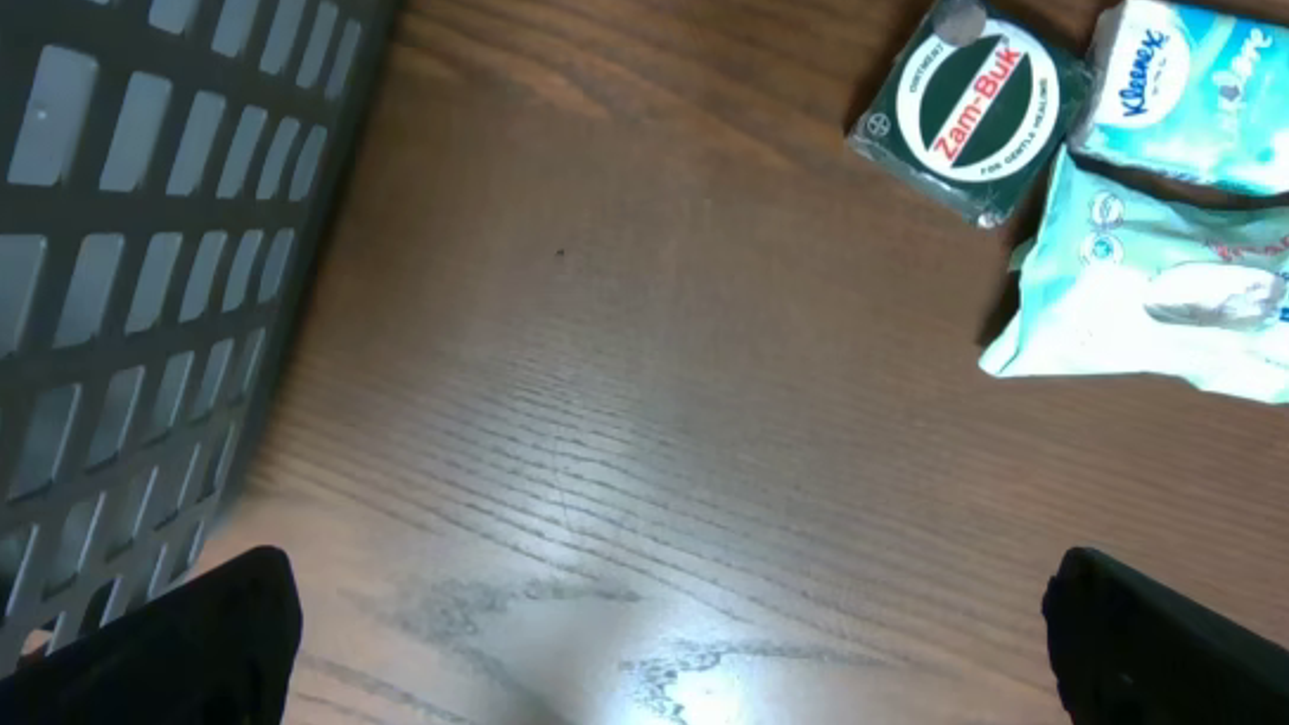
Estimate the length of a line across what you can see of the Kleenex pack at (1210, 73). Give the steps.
Actual size ≈ 5.4 cm
Edges: (1186, 178), (1224, 16)
Size in pixels = √((1224 - 1186)² + (178 - 16)²) = 166 px
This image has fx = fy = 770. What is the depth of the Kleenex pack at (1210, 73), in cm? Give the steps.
Distance = focal length × actual size / size in pixels = 770 × 5.4 / 166 = 25.0 cm
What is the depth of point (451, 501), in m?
0.316
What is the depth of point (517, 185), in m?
0.303
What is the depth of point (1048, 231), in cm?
27.0
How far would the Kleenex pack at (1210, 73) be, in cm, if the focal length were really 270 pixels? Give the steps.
Distance = focal length × actual size / size in pixels = 270 × 5.4 / 166 = 8.8 cm
